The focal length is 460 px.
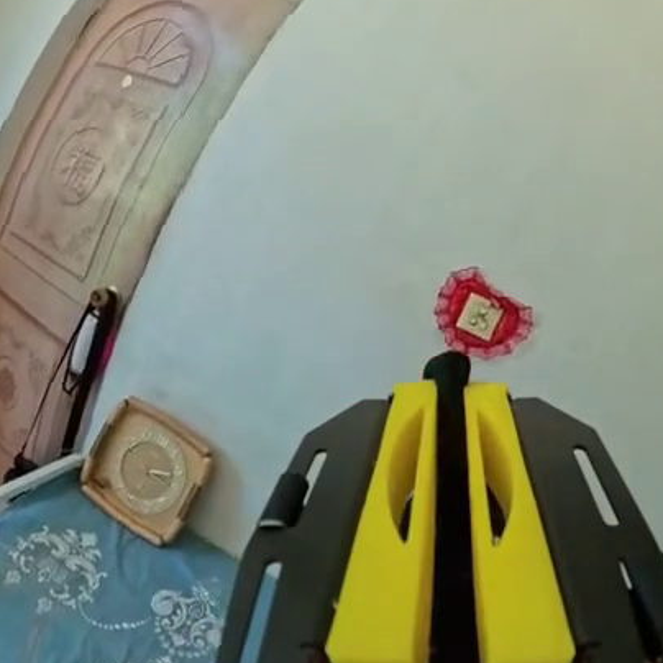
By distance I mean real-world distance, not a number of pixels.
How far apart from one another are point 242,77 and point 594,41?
1.550 meters

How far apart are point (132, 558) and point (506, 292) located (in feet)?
5.869

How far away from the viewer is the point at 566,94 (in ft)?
5.274

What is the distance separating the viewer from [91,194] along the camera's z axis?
2.188 metres

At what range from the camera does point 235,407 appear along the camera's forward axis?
1.875 metres

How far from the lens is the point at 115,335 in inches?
79.51

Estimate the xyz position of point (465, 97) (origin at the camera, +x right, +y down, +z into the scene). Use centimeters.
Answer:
(48.1, -95.1, 168.4)

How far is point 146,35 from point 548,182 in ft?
7.185

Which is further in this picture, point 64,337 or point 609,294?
point 64,337

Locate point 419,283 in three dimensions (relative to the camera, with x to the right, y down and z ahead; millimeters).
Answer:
(326, -187, 1730)

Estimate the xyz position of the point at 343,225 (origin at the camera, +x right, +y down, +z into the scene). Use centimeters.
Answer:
(3.8, -40.6, 177.9)

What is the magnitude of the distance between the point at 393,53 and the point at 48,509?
2.263 metres

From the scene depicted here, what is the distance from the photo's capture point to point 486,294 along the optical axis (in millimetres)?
1684

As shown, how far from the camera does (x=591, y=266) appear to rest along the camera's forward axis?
160.4 cm

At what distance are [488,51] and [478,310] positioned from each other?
109.7cm

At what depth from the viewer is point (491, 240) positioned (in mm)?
1676

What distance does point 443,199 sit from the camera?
5.598ft

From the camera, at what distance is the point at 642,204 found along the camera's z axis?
1558mm

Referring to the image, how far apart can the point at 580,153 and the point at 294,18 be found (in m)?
1.349
